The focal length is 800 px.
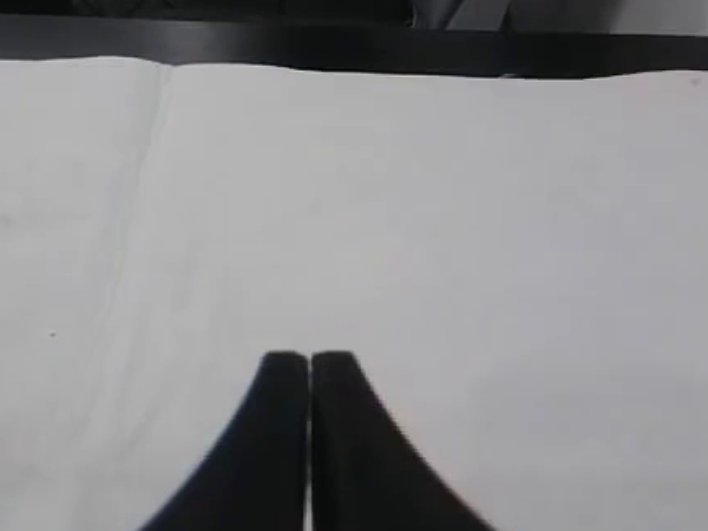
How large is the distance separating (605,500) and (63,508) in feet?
0.68

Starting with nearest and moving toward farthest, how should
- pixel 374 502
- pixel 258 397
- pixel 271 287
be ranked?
pixel 374 502
pixel 258 397
pixel 271 287

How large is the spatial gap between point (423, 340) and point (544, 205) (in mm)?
124

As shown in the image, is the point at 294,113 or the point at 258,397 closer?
the point at 258,397

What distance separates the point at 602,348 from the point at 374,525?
32.8 cm

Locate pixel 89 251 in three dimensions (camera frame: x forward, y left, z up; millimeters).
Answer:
(398, 133, 7)

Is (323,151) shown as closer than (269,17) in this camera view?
Yes

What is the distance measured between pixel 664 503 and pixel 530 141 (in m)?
0.23

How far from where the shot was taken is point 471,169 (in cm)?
46.7

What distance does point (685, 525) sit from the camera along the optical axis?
0.33 metres

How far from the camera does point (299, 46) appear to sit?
55.3 cm

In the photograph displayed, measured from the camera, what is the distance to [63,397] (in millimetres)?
339

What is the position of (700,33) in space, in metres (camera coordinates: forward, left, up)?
(0.622, -0.265, 0.178)

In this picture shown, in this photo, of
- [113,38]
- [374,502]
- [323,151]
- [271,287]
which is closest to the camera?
[374,502]

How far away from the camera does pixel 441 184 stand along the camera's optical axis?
0.46 m

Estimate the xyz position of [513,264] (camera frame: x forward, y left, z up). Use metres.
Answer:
(0.417, -0.081, 0.001)

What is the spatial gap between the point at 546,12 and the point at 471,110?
15.77 inches

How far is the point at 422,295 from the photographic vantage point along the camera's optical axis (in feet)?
1.30

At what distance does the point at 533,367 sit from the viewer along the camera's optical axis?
373 mm

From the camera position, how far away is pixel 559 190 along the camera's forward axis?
1.507 ft

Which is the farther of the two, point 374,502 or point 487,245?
point 487,245

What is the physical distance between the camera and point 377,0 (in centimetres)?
201.1

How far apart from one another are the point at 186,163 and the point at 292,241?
8.7 cm
